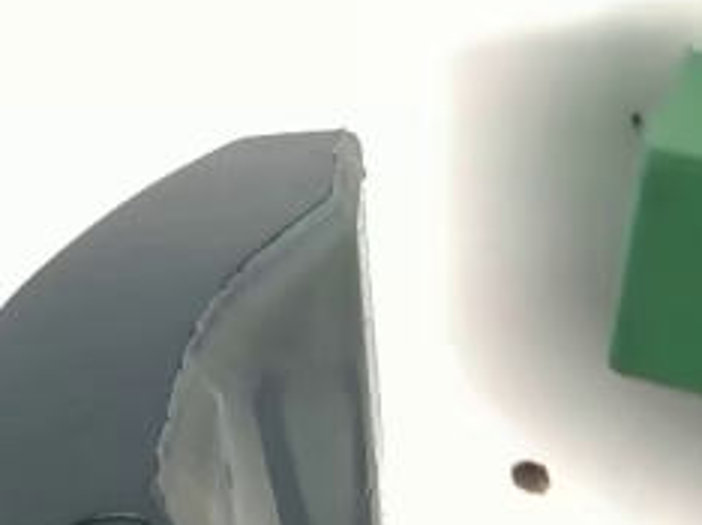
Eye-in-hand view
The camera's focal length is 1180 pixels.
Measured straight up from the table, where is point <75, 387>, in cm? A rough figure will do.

14 cm

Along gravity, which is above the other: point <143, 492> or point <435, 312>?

point <143, 492>

